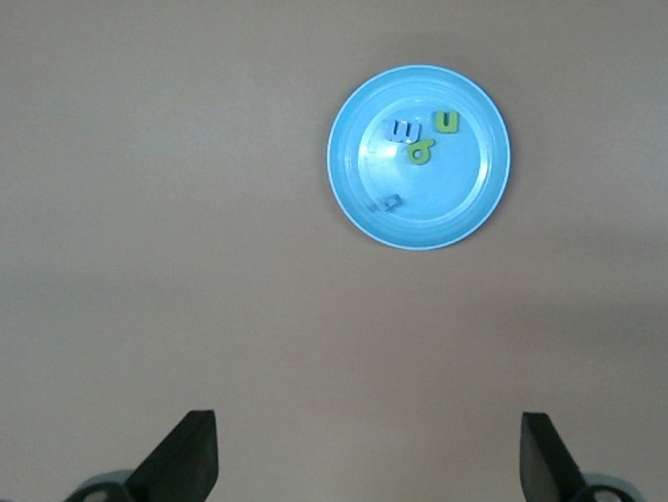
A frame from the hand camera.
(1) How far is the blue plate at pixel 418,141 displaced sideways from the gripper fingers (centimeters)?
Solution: Roughly 2.9 centimeters right for the blue plate at pixel 418,141.
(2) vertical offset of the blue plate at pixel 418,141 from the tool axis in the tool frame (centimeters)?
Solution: The TCP, moving up or down in gripper coordinates to center on the blue plate at pixel 418,141, needs to go 14.2 centimeters up.
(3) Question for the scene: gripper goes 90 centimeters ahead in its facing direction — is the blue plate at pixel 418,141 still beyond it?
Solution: no
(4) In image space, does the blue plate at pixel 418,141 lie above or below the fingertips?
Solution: In the image, the blue plate at pixel 418,141 is above the fingertips.
